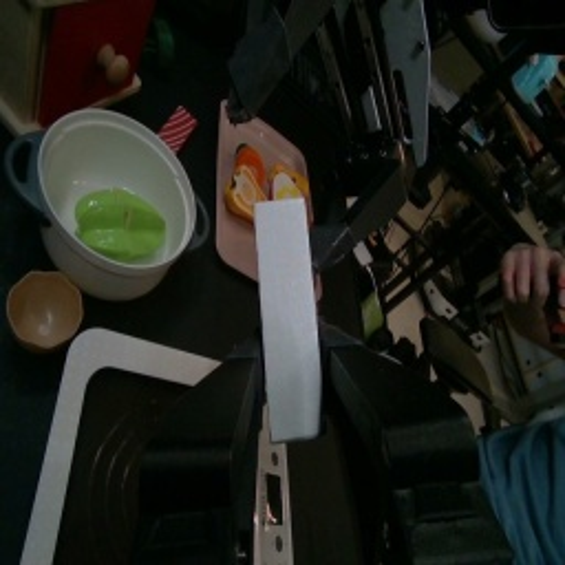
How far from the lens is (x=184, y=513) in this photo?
7.0 cm

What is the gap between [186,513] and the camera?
0.230ft
